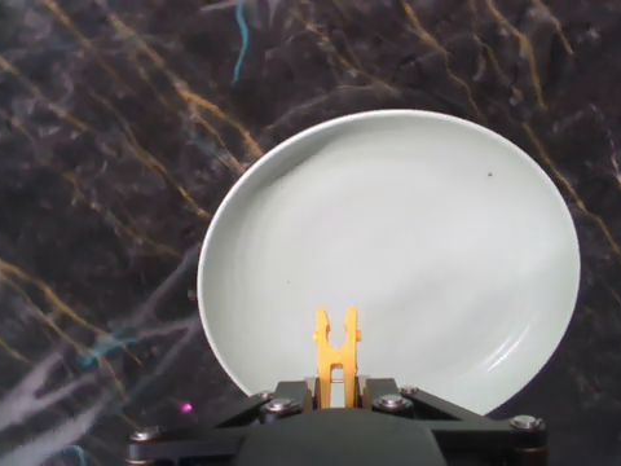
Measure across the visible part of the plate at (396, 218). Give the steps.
Actual span ≈ 19.0 cm
Edges: (205, 240), (579, 273)
Span in pixels = sqrt((579 - 205)^2 + (273 - 240)^2) = 375 px
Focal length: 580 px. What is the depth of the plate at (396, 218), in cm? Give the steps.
Depth = focal length * actual span / span in pixels = 580 * 19.0 / 375 = 29.4 cm
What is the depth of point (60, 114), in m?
0.285
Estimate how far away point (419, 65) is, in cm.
28.0
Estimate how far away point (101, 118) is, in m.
0.287
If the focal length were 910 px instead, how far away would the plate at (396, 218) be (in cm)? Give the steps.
Depth = focal length * actual span / span in pixels = 910 * 19.0 / 375 = 46.1 cm
